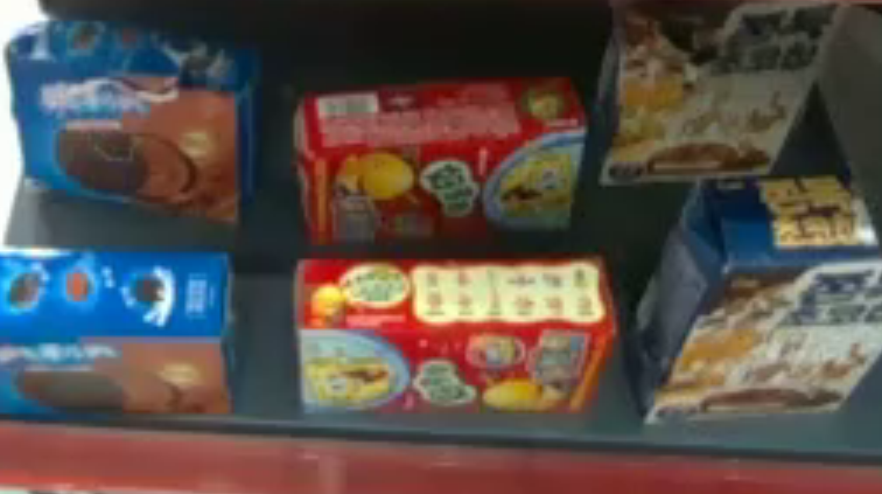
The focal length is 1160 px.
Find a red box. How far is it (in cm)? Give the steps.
Location: (442, 159)
Endpoints: (299, 165), (579, 155)
Apparent size = sqrt((579 - 299)^2 + (165 - 155)^2) = 280 px
Physical size ≈ 15.1 cm
Distance from the camera = focal length * physical size / apparent size = 1160 * 15.1 / 280 = 62.6 cm
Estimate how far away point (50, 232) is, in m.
0.670
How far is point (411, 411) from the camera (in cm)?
59.2
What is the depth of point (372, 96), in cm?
62.3
